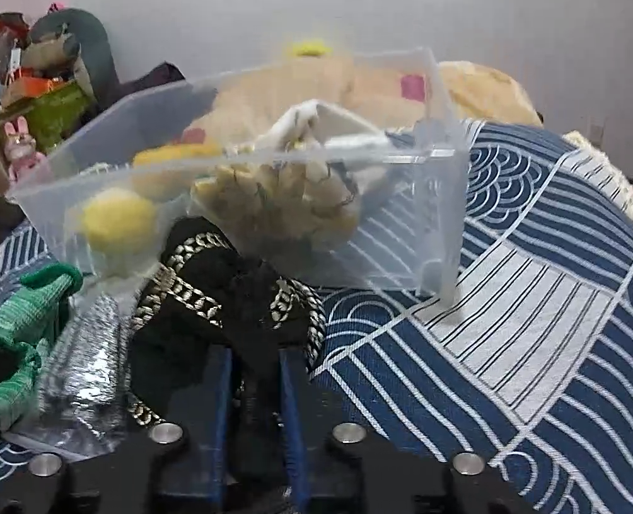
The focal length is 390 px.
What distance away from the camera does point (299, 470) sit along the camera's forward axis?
0.070 meters

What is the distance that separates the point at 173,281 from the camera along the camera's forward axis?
0.127m

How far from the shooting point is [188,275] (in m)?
0.128

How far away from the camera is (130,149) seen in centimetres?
30.5

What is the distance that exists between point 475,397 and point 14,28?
2.193 metres

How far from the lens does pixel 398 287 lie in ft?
0.576

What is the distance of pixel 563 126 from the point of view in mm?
1392

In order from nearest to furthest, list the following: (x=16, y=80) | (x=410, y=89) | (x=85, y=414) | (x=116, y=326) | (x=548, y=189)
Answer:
1. (x=85, y=414)
2. (x=116, y=326)
3. (x=548, y=189)
4. (x=410, y=89)
5. (x=16, y=80)

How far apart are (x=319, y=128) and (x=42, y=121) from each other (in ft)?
5.024

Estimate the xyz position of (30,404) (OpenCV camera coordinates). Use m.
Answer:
(-0.137, 0.073, 0.143)

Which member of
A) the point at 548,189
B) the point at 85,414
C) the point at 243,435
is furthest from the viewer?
the point at 548,189

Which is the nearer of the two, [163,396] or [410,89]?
[163,396]

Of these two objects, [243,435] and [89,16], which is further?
[89,16]

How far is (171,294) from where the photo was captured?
125 millimetres

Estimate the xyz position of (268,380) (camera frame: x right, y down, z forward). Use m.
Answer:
(-0.014, 0.036, 0.111)

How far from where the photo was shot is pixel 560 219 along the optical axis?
0.606 ft

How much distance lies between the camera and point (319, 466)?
0.233 ft

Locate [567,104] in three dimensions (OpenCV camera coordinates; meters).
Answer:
(1.105, -0.639, 1.326)

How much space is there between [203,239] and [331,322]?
2.62 inches

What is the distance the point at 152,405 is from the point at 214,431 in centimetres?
4.8

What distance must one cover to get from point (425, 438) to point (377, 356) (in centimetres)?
4.0

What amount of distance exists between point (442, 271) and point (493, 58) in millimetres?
1536
